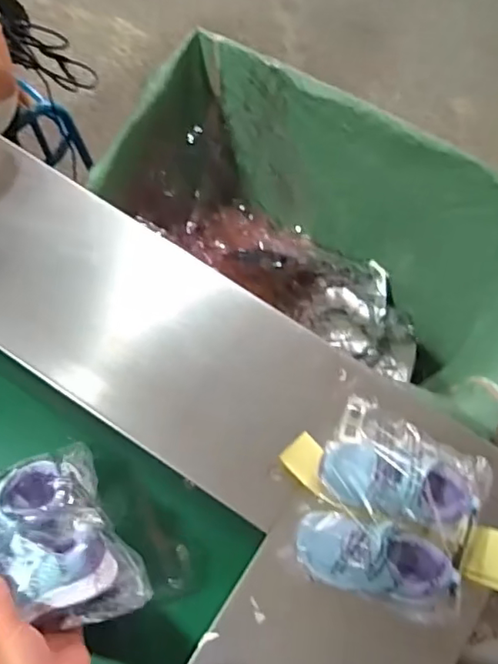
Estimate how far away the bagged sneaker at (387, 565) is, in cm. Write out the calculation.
Opposite edges: (296, 530), (459, 595)
Physical size across the view ≈ 19.0 cm
Apparent size = √((459 − 296)² + (595 − 530)²) = 175 px
Focal length ≈ 580 px
Depth = focal length × physical size / apparent size = 580 × 19.0 / 175 = 63.0 cm
